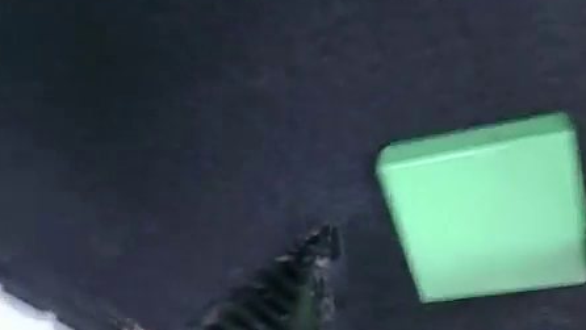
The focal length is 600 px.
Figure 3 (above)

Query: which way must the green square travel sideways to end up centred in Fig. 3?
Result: Left.
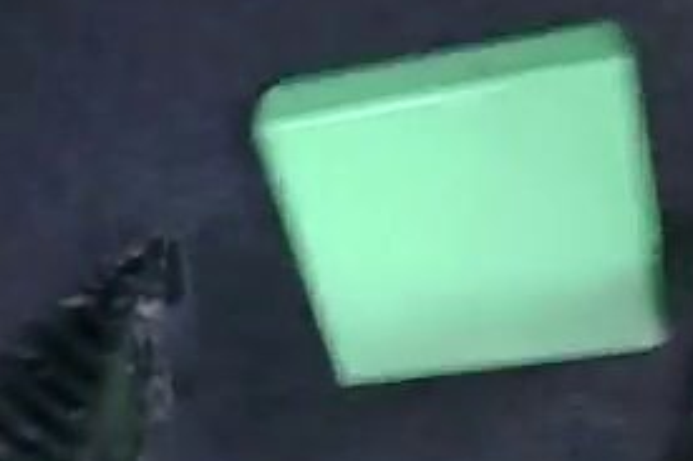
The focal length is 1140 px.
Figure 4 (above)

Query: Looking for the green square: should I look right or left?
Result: Right.
